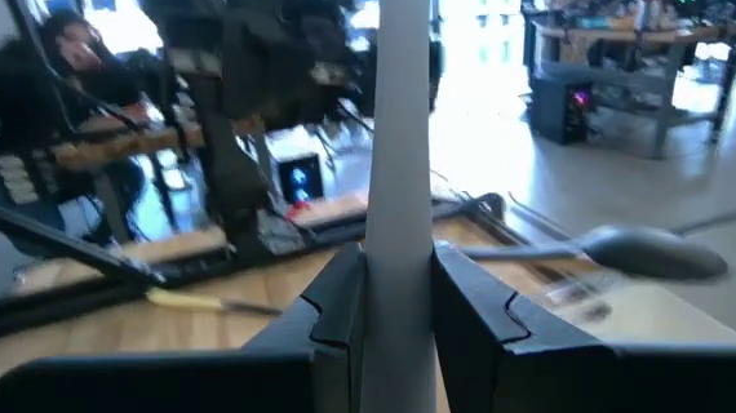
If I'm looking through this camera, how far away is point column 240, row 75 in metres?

0.24 metres

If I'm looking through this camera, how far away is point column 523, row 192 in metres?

2.65 metres

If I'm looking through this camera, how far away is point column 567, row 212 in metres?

2.38 metres

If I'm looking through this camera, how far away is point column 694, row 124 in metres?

3.20 metres

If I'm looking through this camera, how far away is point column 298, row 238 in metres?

0.67 metres

